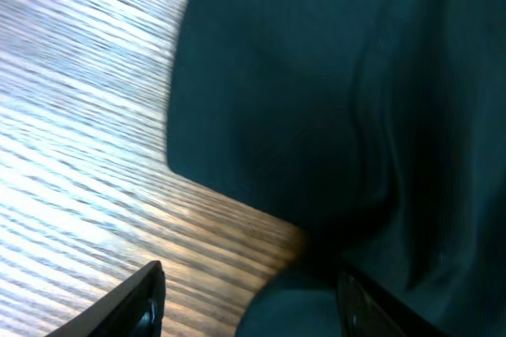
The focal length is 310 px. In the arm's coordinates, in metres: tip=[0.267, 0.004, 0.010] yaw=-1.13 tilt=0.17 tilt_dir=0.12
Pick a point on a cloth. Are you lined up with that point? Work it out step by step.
Cloth: pixel (360, 108)
Where the gripper would land: (247, 235)
Offset right in the picture ≈ 0.040 m
Offset up in the picture ≈ 0.051 m
Picture right, in the arm's axes = (cos(yaw), sin(yaw)) = (cos(-1.13), sin(-1.13)) = (0.427, -0.904)
Picture up, in the arm's axes = (-sin(yaw), cos(yaw)) = (0.904, 0.427)
Move = offset right × picture right + offset up × picture up = 0.040 × (0.427, -0.904) + 0.051 × (0.904, 0.427) = (0.063, -0.014) m
Target = tip + move = (0.267, 0.004) + (0.063, -0.014) = (0.330, -0.010) m
Distance to move = √(0.063² + (-0.014)²) = 0.065 m
Lined up (within 0.02 m)? 0.065 ≥ 0.02, so no
